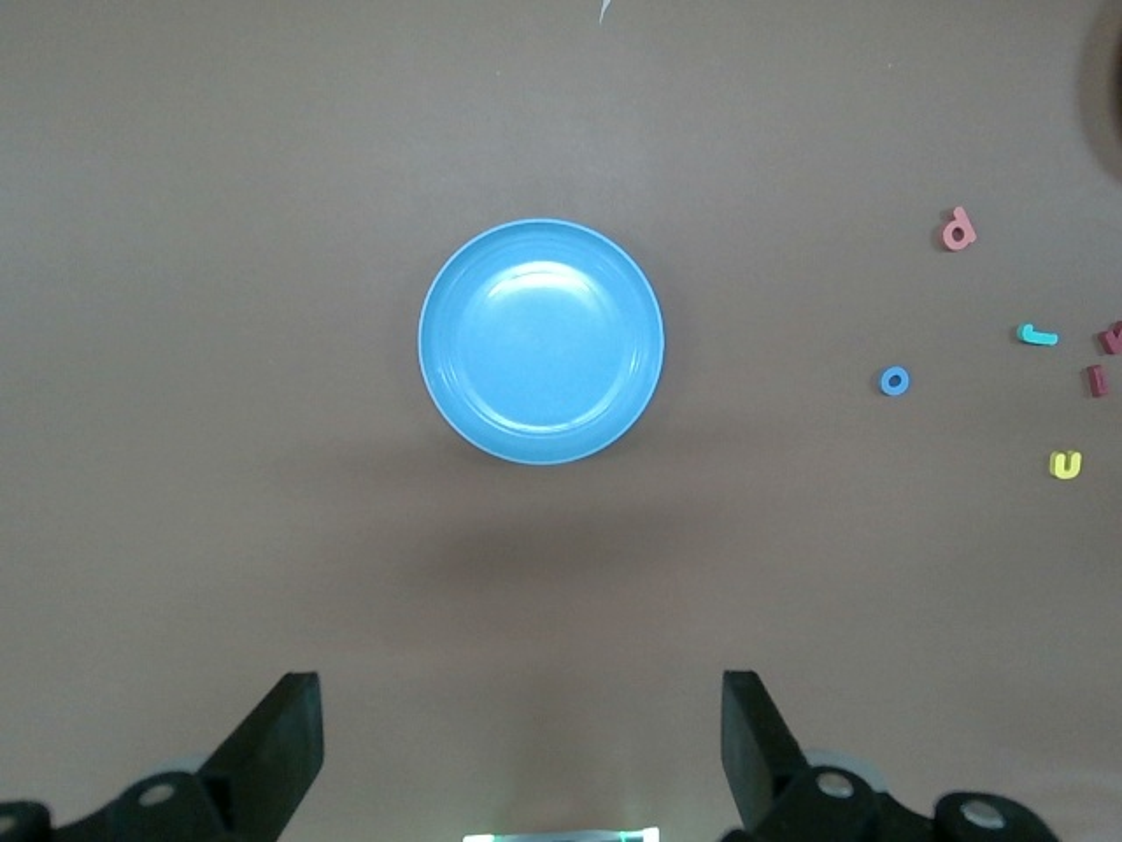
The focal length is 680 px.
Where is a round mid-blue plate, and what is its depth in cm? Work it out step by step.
Location: (539, 337)
Endpoints: (419, 342), (663, 342)
Span in the image = 663 - 419 = 244 px
Physical span ≈ 19.6 cm
Depth = focal length × physical span / span in the image = 680 × 19.6 / 244 = 54.6 cm
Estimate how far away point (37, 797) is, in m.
0.630
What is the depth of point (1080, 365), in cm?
59.2
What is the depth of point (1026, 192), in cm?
56.2
